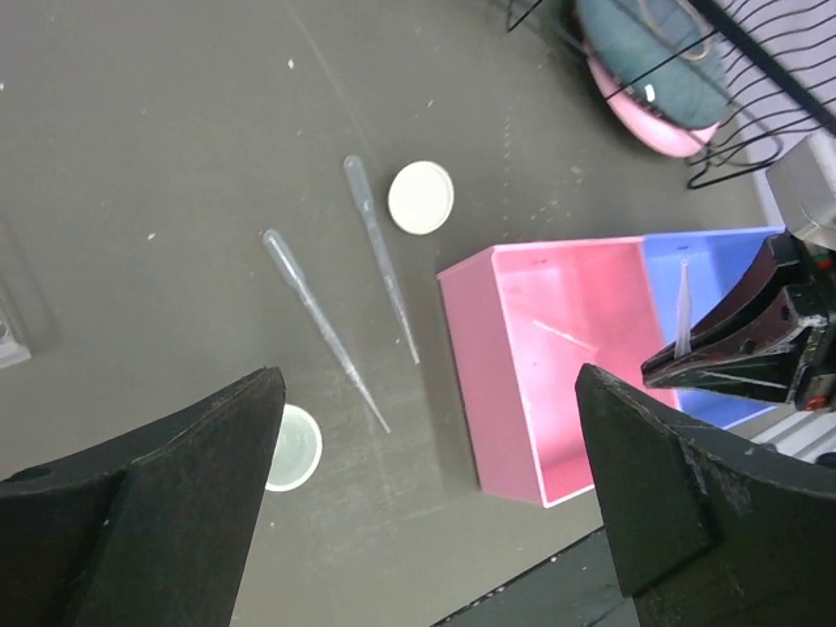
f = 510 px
Q1. If I push the pipette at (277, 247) from its left side, will it move toward the centre or away from the centre of the photo?
A1. toward the centre

Q2. Which way, right or left, is the correct direction to pan the camera to centre the rack at (781, 62)?
A2. right

